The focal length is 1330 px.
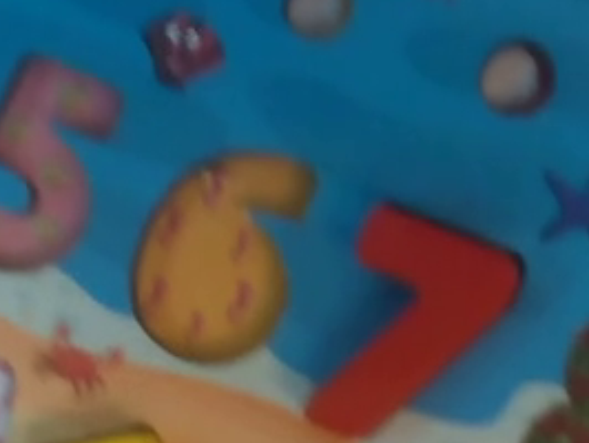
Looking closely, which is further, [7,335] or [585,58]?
[7,335]

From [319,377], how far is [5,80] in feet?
0.27

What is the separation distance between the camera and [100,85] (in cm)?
24.8

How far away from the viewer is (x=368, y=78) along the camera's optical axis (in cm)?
23.7

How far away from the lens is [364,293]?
0.766 feet

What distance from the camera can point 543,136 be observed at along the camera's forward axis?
0.751 ft

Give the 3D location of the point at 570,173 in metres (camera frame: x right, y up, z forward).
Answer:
(0.046, 0.008, 0.227)

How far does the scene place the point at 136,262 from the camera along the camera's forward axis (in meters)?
0.24

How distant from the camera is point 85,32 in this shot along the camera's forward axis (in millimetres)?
250

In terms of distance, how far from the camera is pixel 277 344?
23.8cm

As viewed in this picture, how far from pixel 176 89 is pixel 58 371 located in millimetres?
58

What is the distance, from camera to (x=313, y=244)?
0.776 ft

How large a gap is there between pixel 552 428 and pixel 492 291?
0.084 feet

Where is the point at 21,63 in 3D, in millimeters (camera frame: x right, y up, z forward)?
(-51, 30, 253)

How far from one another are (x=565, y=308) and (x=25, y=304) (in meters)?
0.10

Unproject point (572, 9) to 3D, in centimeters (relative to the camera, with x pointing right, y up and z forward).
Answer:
(4.6, 3.5, 22.9)

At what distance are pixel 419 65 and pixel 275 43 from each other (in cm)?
2.6

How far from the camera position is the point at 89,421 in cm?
24.7

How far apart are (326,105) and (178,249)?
0.122 ft
